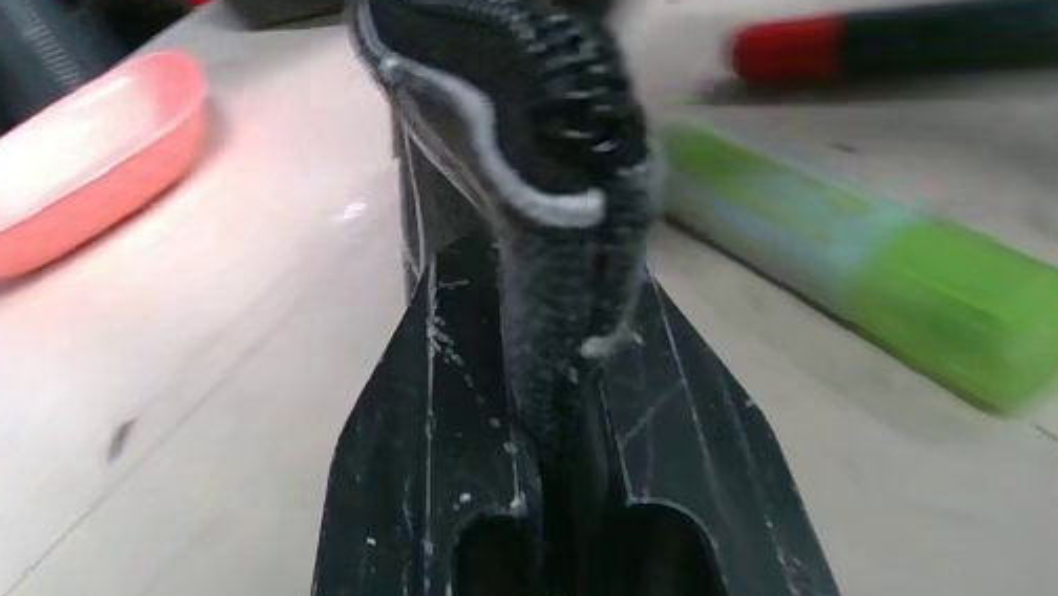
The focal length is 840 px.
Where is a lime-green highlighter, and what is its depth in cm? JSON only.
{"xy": [987, 320], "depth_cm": 13.1}
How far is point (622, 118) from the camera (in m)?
0.06
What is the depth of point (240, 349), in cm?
24.5
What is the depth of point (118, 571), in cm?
19.1
